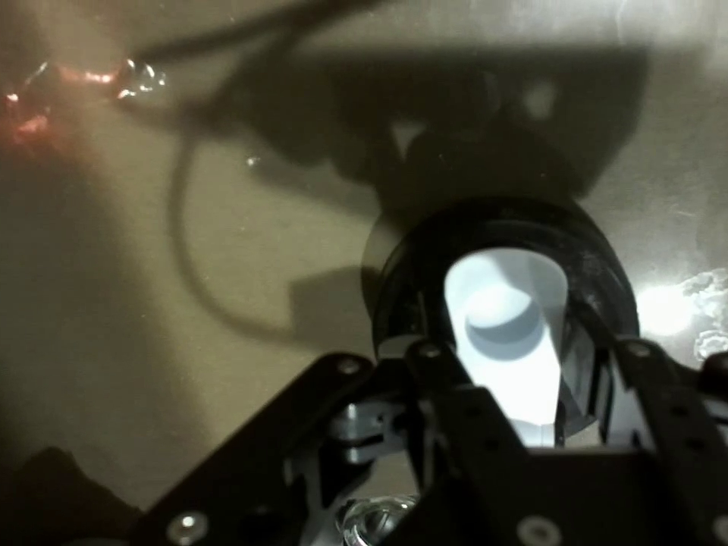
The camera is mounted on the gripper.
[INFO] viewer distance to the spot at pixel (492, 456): 3.3 inches
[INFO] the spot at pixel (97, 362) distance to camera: 10.8 inches
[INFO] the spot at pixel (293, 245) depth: 8.9 inches
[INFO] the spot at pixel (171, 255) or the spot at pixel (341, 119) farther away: the spot at pixel (171, 255)
